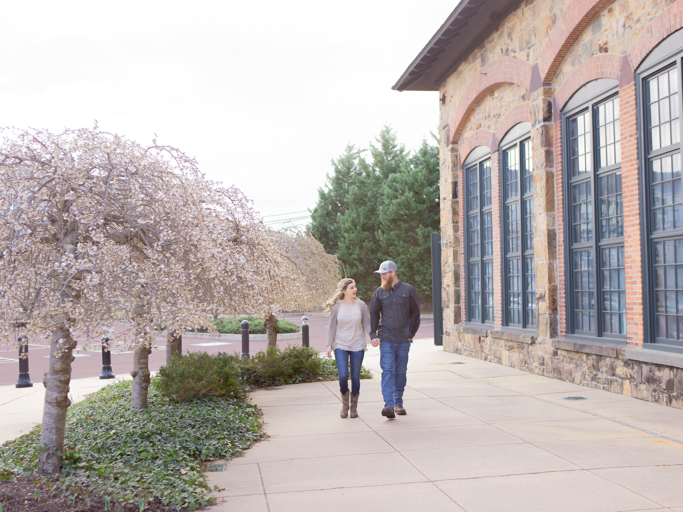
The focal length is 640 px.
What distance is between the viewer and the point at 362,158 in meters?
43.5

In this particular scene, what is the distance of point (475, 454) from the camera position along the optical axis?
228 inches

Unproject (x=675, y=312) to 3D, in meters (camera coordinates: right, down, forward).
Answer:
(4.25, 0.72, 8.09)

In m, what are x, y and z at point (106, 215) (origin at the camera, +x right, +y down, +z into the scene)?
(-1.96, -0.34, 5.36)

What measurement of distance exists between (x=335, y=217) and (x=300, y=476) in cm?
3953

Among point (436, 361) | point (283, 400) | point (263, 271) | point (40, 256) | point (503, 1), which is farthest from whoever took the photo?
point (436, 361)

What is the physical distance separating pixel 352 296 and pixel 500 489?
3.45 meters

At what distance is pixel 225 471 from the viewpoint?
556 centimetres

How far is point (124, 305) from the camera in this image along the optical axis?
4.95 m

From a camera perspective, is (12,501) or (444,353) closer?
(12,501)

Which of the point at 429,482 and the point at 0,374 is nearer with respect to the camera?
the point at 429,482

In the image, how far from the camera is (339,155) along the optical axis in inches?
1806

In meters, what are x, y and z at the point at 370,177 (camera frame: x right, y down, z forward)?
(1.87, -5.09, 41.70)

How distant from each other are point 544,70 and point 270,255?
6.35 m

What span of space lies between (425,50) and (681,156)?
7.60 meters

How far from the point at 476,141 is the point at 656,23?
627 centimetres

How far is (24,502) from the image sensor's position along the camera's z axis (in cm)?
448

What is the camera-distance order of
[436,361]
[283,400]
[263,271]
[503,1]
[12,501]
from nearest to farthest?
1. [12,501]
2. [263,271]
3. [283,400]
4. [503,1]
5. [436,361]

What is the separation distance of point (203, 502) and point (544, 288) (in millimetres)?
7915

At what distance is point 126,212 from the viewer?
17.6 ft

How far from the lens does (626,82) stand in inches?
347

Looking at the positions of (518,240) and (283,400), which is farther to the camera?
(518,240)

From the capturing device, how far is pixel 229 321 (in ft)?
90.5
